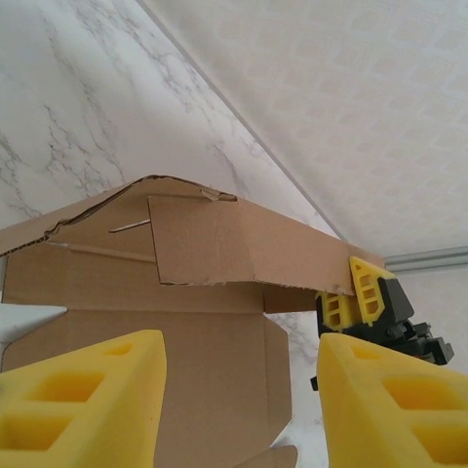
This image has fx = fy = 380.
The fingertips would draw level with the cardboard at (x=178, y=257) after a forward move of 80mm.
To line the gripper up with the cardboard at (x=178, y=257), it needs to move 31mm left.
